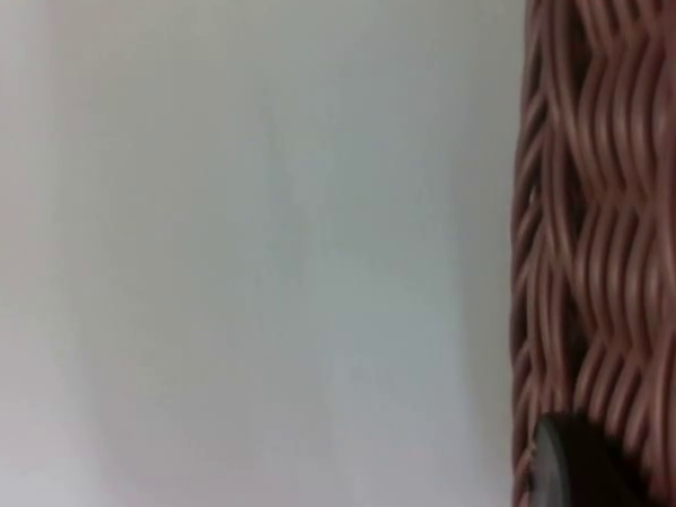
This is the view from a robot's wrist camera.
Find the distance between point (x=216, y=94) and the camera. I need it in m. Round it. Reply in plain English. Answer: Point (x=216, y=94) is at a depth of 0.25 metres.
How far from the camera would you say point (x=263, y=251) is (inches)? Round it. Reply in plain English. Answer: Point (x=263, y=251) appears at a camera distance of 10 inches.
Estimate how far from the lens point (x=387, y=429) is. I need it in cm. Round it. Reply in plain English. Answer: Seen from the camera, point (x=387, y=429) lies at a depth of 26 centimetres.
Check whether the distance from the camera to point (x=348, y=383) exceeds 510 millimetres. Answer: no
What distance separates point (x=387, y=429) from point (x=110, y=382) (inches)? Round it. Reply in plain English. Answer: The segment joining point (x=387, y=429) and point (x=110, y=382) has a length of 4 inches.
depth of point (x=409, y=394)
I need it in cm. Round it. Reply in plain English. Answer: Point (x=409, y=394) has a depth from the camera of 27 centimetres.
